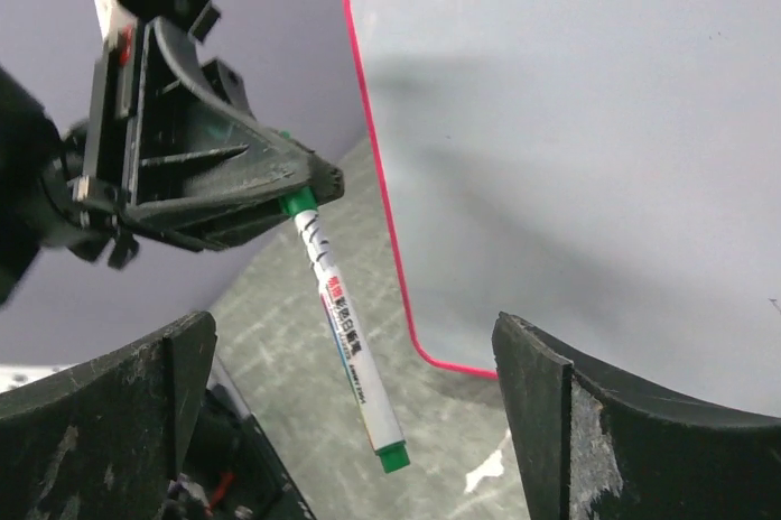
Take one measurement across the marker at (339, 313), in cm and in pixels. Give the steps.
Real size ≈ 10.6 cm
Edge pixels: (295, 194), (398, 468)
Size in pixels = sqrt((398 - 295)^2 + (468 - 194)^2) = 293 px
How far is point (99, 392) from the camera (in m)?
0.09
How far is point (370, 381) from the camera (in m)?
0.16
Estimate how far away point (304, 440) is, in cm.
46.5
